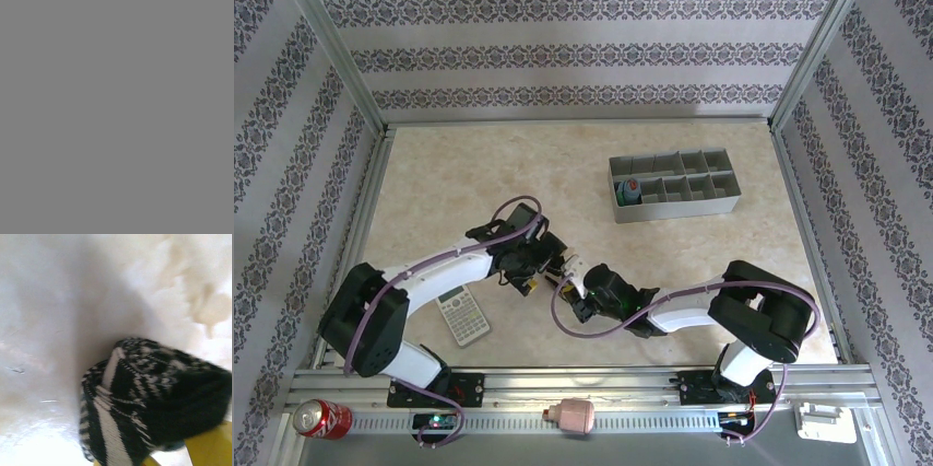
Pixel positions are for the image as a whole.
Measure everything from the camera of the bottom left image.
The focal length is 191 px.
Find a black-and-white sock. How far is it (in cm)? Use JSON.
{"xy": [155, 399], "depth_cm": 7.5}
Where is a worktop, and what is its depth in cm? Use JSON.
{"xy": [10, 306], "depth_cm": 8.5}
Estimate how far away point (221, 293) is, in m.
0.120
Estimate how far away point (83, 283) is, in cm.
9.0
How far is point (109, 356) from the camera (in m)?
0.119
